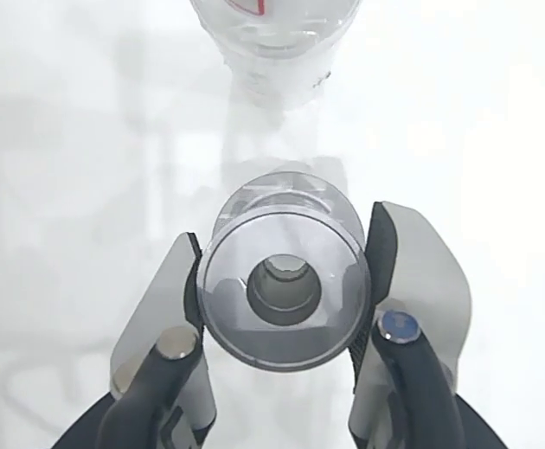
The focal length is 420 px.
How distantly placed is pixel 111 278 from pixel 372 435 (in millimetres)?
147

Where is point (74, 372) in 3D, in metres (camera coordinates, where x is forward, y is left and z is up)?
(0.206, 0.095, -0.073)

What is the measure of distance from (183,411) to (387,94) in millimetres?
144

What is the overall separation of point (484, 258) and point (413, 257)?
0.359 ft

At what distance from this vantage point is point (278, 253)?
0.320 feet

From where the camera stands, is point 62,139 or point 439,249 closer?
point 439,249

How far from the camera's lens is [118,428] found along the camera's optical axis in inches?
2.86

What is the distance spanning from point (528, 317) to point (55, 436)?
23.6 centimetres

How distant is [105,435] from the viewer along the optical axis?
72 millimetres

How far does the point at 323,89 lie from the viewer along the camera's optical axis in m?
0.176

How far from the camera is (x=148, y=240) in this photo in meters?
0.193

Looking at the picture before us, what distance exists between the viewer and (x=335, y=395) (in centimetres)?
20.1

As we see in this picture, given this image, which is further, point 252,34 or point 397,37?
point 397,37

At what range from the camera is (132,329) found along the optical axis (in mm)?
96

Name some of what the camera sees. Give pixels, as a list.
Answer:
- small clear container (285, 298)

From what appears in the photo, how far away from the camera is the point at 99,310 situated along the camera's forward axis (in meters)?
0.200

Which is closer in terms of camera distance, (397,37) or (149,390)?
(149,390)

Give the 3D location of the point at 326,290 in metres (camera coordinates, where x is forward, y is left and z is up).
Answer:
(0.097, -0.012, -0.016)
